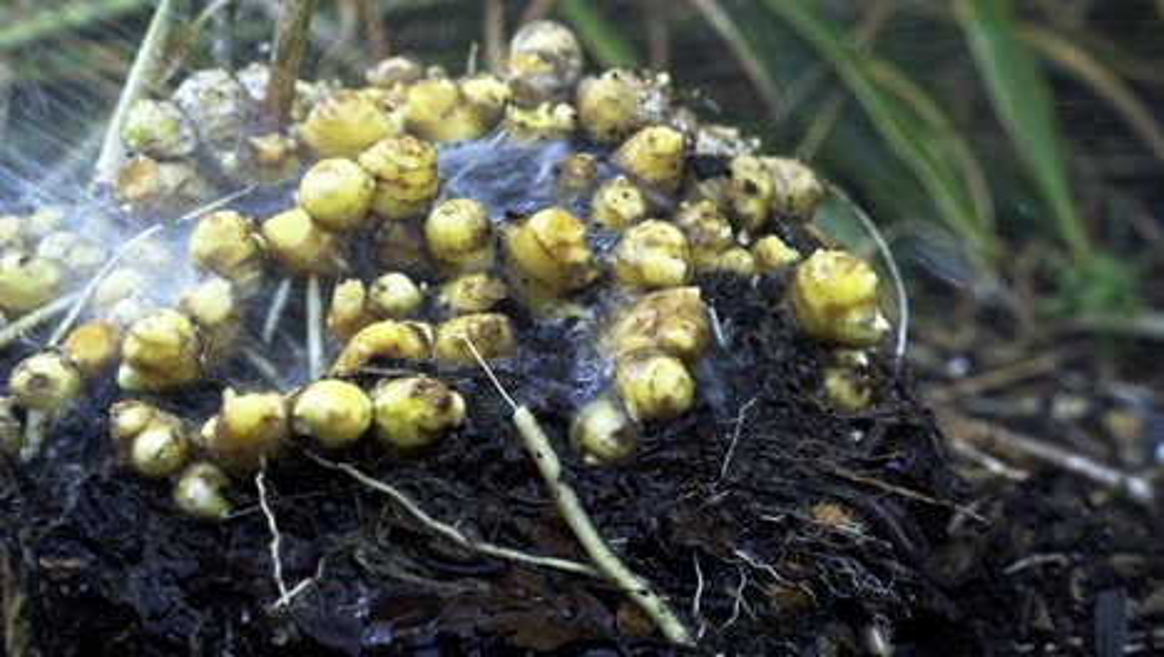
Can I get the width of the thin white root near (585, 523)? About 0.3 inches, judging by the image.
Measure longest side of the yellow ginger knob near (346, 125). It measures roughly 1.3 inches.
